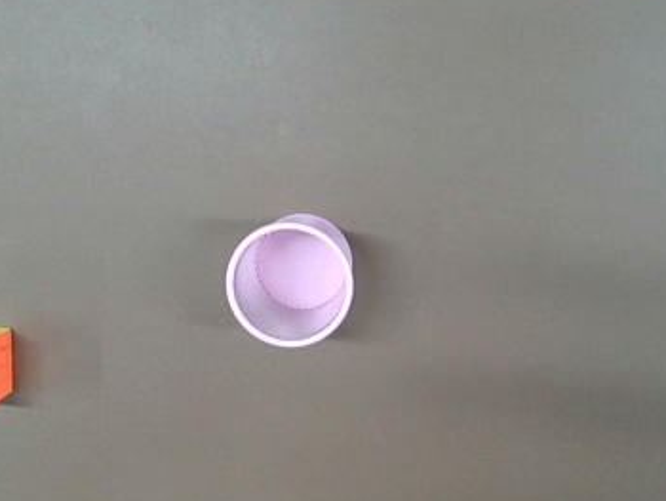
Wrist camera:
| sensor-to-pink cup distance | 0.610 m |
